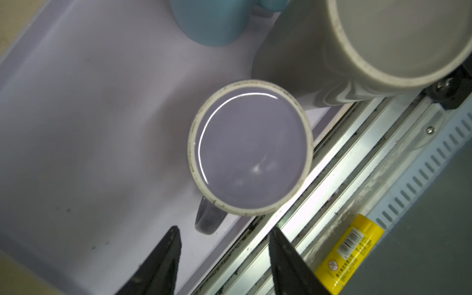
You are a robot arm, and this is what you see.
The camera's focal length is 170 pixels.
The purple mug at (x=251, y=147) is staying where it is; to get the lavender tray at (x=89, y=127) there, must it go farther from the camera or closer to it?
closer
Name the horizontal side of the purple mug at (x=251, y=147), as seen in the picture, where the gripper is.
left
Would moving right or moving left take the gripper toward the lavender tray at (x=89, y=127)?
left
